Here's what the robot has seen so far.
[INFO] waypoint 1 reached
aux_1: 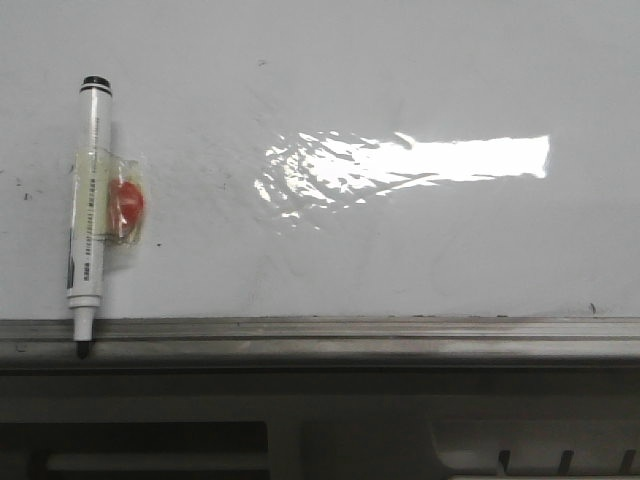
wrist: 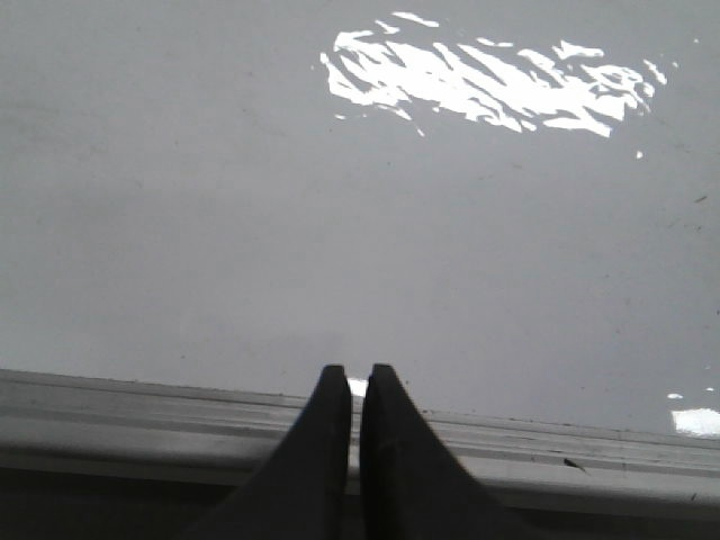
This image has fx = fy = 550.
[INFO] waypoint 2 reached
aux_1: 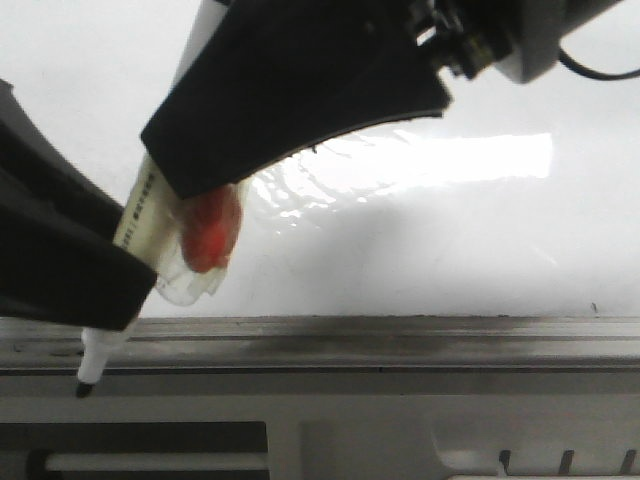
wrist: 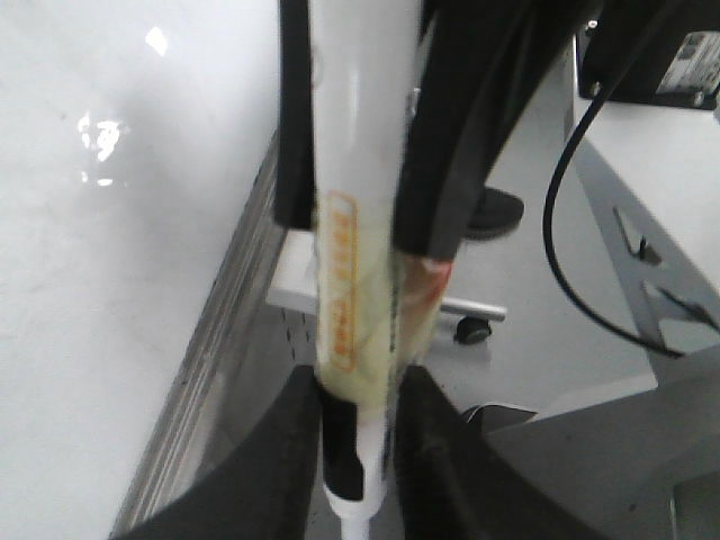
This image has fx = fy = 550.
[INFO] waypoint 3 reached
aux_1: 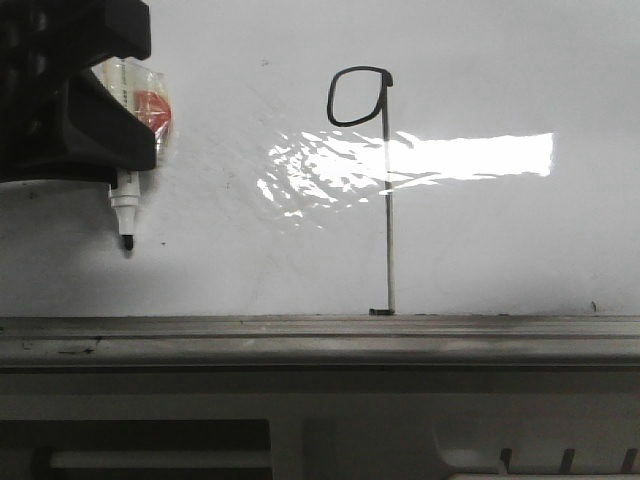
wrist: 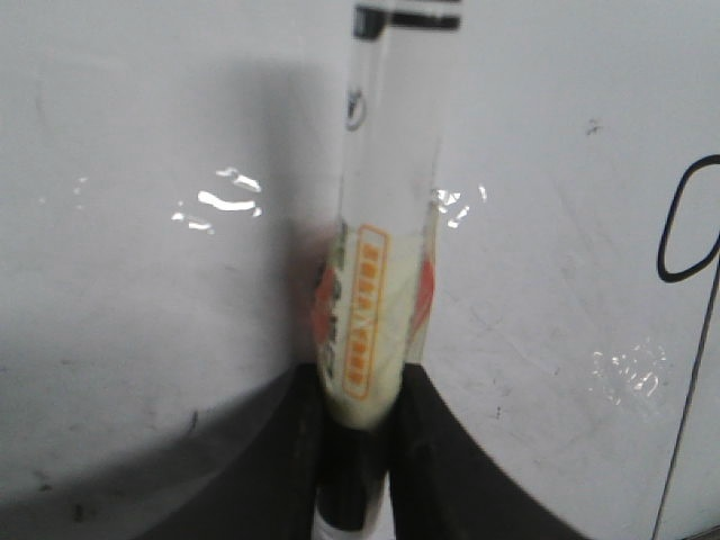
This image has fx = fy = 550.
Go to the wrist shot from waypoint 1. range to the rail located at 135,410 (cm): 14.7
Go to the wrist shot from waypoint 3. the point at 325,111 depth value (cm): 10.2
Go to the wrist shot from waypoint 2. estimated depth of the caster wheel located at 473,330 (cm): 117.0
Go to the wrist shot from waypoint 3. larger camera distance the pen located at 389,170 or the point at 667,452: point at 667,452
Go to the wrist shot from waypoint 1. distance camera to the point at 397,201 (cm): 17.2
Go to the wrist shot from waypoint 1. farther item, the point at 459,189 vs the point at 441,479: point at 459,189
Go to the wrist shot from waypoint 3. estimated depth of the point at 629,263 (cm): 14.8
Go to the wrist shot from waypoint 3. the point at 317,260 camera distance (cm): 10.9
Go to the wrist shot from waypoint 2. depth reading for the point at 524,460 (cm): 8.0
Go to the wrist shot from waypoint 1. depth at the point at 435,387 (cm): 16.7
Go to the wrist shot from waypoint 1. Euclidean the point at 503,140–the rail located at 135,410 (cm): 13.4
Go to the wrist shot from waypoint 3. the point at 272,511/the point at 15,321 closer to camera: point at 272,511
